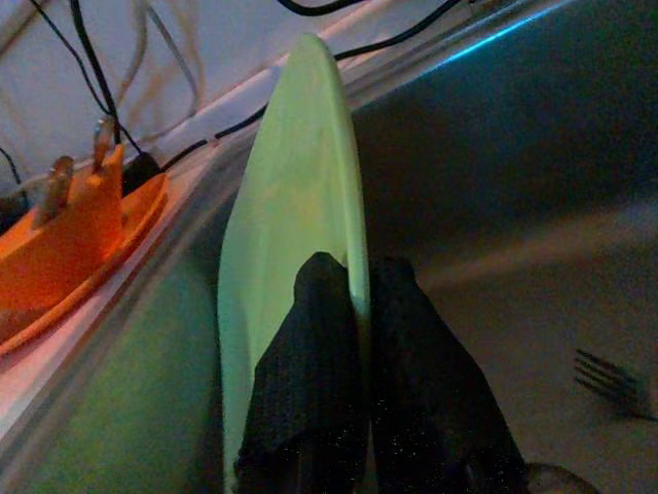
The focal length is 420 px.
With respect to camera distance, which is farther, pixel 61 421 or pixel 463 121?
pixel 463 121

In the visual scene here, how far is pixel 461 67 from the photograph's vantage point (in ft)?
0.868

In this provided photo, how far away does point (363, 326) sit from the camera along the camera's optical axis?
0.248ft

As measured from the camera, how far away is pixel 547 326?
11.55 inches

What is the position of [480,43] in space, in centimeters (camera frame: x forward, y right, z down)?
(25.5, 9.5, -12.4)

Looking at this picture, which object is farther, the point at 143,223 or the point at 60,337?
the point at 143,223

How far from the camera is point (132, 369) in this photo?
236 mm

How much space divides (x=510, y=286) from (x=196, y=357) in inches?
9.48

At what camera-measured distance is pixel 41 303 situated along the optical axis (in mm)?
298

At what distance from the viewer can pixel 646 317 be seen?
26.4cm

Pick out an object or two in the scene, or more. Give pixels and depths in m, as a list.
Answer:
- fork (613, 376): 0.251 m

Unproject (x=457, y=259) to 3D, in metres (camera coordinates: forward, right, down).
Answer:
(0.351, 0.110, 0.014)

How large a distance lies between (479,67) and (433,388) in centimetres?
25.4

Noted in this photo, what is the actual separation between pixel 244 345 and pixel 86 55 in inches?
13.66

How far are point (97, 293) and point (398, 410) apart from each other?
296 millimetres

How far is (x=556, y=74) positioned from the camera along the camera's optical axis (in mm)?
252

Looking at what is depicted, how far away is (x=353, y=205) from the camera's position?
0.275ft

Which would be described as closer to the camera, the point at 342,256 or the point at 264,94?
the point at 342,256
